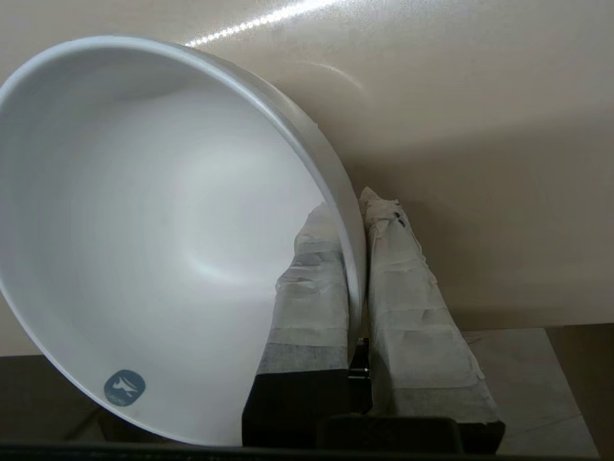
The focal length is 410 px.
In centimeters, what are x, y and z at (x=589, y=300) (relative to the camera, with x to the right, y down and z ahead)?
(9.9, 2.5, 14.0)

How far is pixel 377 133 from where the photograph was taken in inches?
5.63

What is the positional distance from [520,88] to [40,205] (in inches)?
6.30

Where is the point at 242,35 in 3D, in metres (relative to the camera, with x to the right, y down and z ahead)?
(-0.023, -0.070, 0.150)

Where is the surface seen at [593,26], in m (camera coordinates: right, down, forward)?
(0.083, -0.059, 0.116)

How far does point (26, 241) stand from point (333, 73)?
11.7 centimetres

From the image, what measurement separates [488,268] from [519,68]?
0.221ft

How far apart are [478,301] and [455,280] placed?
0.01 meters

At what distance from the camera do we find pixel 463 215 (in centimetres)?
14.3

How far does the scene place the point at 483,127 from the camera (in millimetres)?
133

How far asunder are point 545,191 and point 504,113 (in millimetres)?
30

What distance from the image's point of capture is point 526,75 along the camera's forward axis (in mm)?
125

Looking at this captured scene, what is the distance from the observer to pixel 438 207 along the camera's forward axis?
0.14m

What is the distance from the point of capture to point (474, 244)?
0.15m

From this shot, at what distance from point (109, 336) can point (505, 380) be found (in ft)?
4.21

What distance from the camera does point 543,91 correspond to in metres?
0.12

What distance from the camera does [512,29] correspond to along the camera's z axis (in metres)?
0.12

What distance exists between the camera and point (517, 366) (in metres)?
1.16
